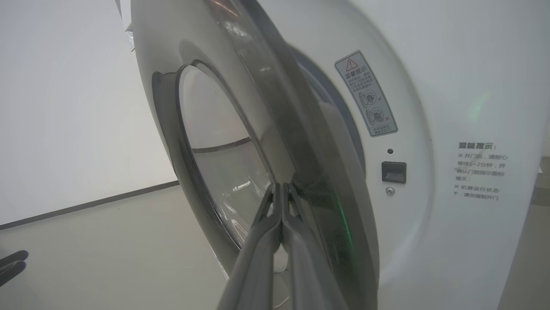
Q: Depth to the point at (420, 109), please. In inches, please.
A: about 6.8 in
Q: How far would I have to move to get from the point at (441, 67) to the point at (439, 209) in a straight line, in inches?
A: about 4.8 in
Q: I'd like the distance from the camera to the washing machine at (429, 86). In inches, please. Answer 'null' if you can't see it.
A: about 6.0 in
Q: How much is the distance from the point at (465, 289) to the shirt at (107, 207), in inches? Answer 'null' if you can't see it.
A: null
